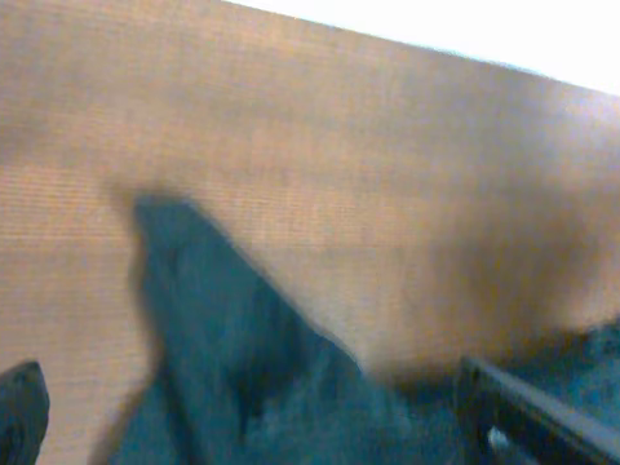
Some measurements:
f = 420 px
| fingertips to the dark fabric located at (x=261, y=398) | 0.00 m right, 0.09 m down and 0.08 m forward |
